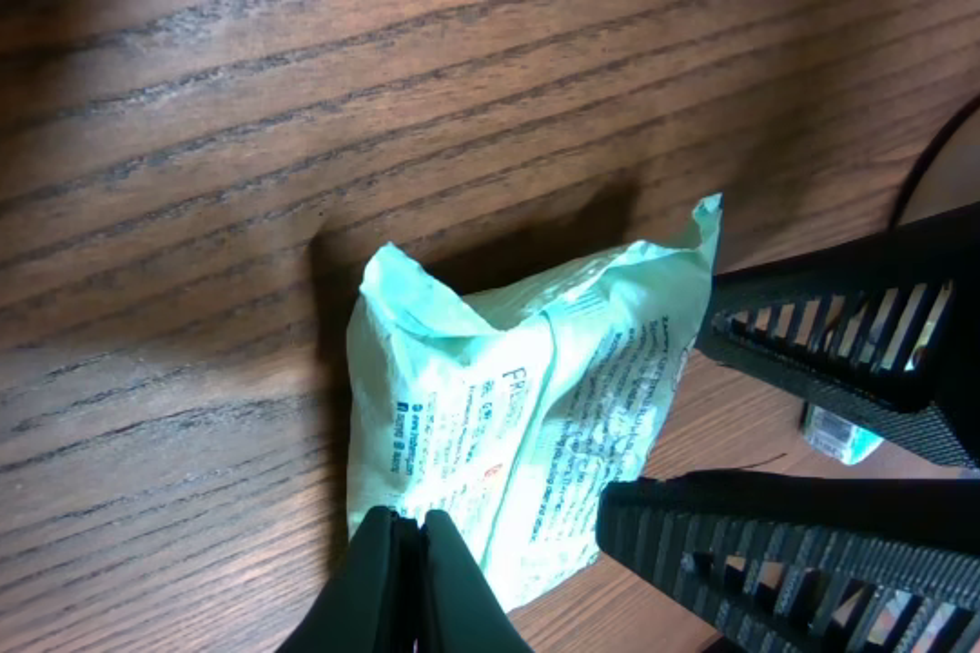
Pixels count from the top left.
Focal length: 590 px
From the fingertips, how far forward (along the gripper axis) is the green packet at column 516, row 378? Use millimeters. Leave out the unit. 11
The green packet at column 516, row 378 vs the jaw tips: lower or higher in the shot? higher
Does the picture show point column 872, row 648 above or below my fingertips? below
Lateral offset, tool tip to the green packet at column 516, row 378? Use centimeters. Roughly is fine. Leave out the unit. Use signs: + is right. 2
